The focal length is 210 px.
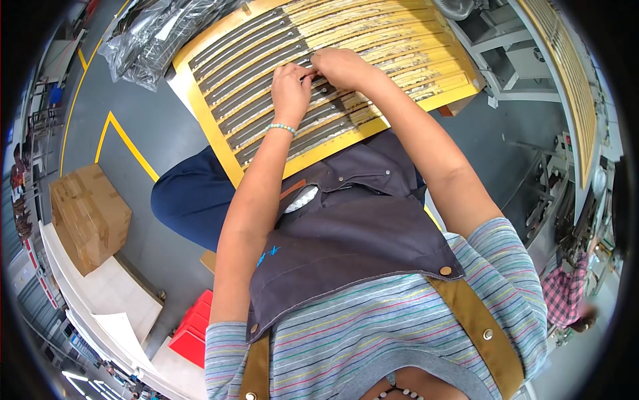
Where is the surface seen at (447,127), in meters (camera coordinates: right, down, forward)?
(0.789, -0.486, 0.985)

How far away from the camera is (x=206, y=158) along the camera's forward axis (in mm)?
453

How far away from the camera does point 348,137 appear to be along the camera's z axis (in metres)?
0.42

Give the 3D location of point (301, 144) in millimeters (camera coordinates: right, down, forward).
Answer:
(-32, -135, 422)

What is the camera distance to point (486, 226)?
187mm

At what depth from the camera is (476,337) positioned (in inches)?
4.47

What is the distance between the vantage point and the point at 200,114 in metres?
0.38

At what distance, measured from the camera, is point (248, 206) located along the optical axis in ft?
0.95

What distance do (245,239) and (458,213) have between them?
0.30 metres

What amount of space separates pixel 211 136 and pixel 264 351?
428 millimetres

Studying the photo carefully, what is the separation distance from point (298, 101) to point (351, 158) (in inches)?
6.56

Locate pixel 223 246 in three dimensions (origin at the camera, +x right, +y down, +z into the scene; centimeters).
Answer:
(-13.0, 5.4, 26.5)

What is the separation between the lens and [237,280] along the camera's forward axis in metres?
0.23

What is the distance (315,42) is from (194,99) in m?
0.30

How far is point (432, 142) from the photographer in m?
0.27

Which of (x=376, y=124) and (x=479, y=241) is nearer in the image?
(x=479, y=241)

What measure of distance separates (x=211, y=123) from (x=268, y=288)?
1.277 feet

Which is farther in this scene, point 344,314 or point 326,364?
point 344,314

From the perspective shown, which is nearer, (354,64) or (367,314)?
(367,314)

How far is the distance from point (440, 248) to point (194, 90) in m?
0.55

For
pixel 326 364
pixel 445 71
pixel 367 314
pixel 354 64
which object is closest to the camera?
pixel 326 364

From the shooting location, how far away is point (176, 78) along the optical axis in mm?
348

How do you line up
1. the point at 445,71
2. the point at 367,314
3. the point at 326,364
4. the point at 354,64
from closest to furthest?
the point at 326,364, the point at 367,314, the point at 354,64, the point at 445,71
